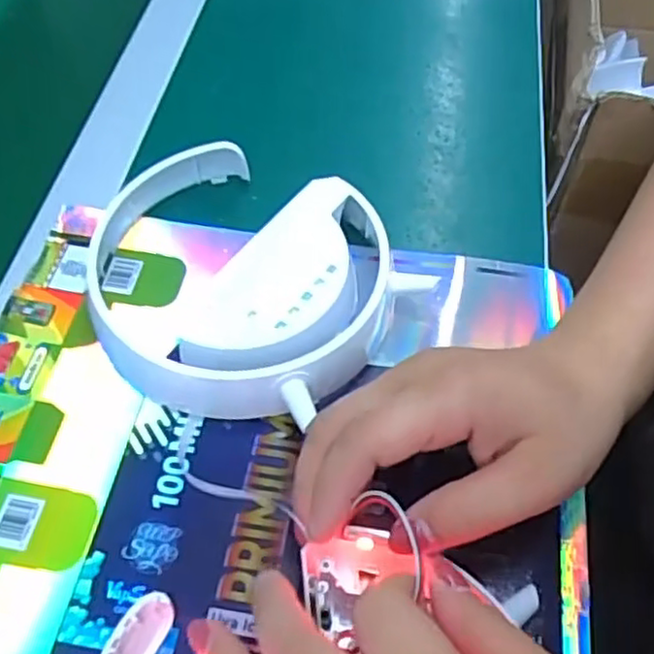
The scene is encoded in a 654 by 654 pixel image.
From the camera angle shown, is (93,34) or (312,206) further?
(93,34)

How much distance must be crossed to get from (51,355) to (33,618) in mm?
124

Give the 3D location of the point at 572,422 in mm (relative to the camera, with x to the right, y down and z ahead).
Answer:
(90, 35, 250)

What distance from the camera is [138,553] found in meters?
0.286

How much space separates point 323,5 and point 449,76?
5.15 inches

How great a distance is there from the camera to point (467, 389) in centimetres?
24.4

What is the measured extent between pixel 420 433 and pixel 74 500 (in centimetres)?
16.0

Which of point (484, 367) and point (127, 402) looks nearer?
point (484, 367)

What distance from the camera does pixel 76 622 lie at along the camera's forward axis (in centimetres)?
27.1

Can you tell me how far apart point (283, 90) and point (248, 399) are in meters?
0.302

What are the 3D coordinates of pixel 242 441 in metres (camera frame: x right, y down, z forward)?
(-0.039, 0.053, 0.314)

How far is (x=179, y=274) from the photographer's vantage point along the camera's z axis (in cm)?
37.0

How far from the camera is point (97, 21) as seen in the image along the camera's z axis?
3.604 ft

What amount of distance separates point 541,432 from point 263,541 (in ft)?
0.410

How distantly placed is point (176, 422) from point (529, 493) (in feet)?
0.534

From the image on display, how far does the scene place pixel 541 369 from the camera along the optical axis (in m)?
0.260

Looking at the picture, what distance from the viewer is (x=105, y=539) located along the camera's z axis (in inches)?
11.43

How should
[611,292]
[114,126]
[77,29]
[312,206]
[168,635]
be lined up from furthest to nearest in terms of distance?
[77,29] → [114,126] → [312,206] → [611,292] → [168,635]

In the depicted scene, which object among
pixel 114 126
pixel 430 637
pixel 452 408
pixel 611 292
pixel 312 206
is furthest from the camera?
pixel 114 126

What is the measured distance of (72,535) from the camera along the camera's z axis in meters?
0.290

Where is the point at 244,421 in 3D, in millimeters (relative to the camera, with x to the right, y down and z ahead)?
(-38, 44, 316)

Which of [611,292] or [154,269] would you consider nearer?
[611,292]

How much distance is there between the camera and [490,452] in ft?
0.826
